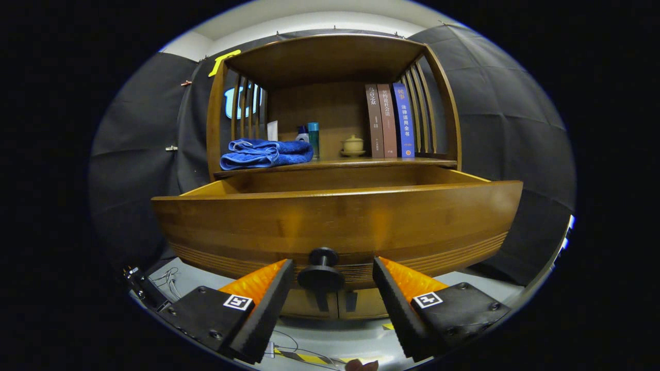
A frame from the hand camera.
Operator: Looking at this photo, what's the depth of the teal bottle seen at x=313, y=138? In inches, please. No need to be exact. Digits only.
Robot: 21
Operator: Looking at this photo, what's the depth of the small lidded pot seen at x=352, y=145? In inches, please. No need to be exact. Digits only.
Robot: 21
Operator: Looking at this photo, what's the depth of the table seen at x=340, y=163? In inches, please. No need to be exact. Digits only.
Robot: 12
